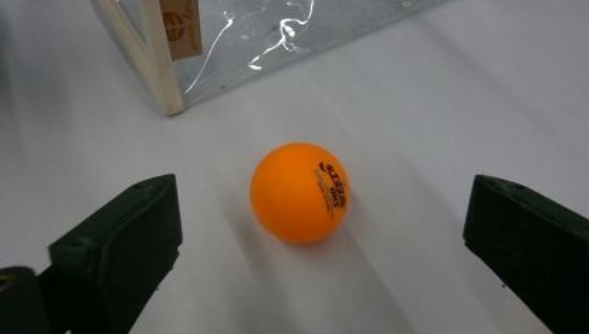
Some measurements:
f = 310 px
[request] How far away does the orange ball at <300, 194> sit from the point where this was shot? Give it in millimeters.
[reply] 108 millimeters
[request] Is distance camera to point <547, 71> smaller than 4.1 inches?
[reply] no
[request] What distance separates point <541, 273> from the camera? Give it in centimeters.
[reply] 7.1 centimeters
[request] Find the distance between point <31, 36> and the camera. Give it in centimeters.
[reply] 19.4 centimeters
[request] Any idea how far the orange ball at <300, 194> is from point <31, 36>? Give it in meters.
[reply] 0.210 meters
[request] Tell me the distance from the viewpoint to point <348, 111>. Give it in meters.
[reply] 0.174 meters
